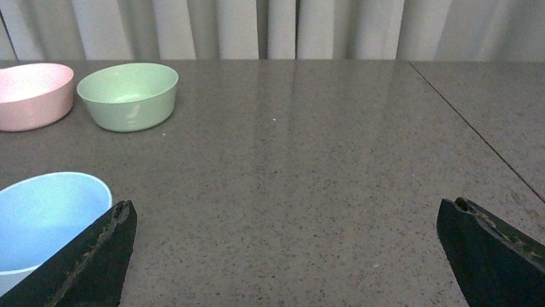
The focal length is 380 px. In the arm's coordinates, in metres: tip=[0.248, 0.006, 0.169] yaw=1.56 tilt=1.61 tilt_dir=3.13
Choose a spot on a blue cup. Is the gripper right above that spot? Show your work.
Blue cup: at (9, 236)
Where the gripper would land: below the picture
Gap right in the picture ~ -0.158 m
Gap up in the picture ~ 0.093 m
Picture right, in the arm's axes = (cos(yaw), sin(yaw)) = (cos(1.56), sin(1.56)) = (0.011, 1.000)
Picture up, in the arm's axes = (-sin(yaw), cos(yaw)) = (-1.000, 0.011)
Move = gap right * picture right + gap up * picture up = -0.158 * (0.011, 1.000) + 0.093 * (-1.000, 0.011) = (-0.095, -0.157) m
Goal = tip + move = (0.248, 0.006) + (-0.095, -0.157) = (0.153, -0.151) m
Length of the move = sqrt((-0.095)**2 + (-0.157)**2) = 0.184 m
Lined up (within 0.02 m)? 0.184 >= 0.02, so no
